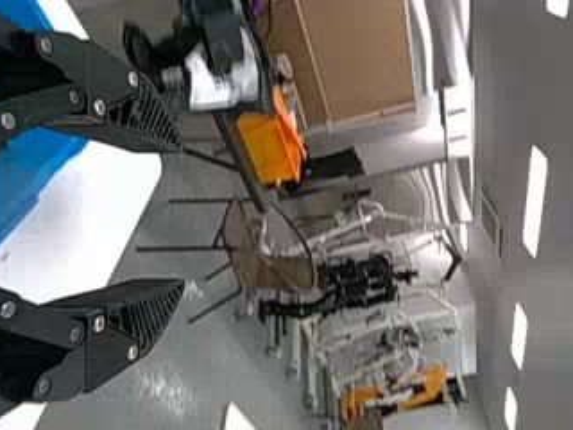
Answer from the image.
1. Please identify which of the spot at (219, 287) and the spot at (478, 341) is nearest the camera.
spot at (219, 287)
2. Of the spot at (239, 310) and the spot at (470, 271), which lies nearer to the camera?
spot at (239, 310)
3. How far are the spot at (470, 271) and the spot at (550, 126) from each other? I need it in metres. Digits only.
3.7
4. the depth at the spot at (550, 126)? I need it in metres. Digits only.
3.0
